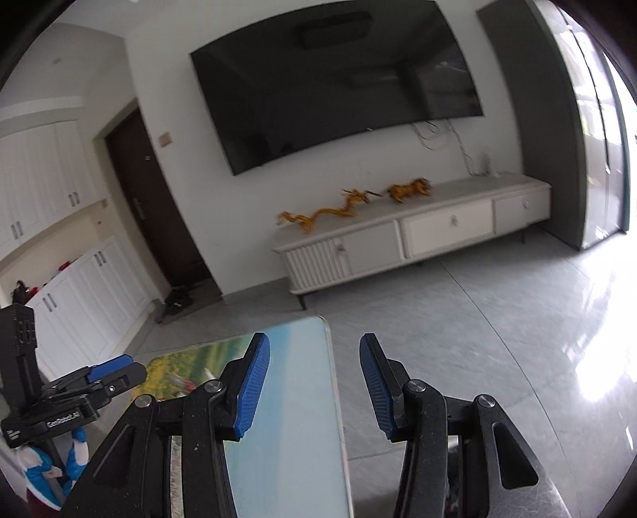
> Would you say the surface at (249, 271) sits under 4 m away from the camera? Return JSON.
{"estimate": true}
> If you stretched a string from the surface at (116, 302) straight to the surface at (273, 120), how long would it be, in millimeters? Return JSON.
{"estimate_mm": 2034}
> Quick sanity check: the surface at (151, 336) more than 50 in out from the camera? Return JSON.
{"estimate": true}
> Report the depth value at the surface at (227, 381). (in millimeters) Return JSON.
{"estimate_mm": 85}
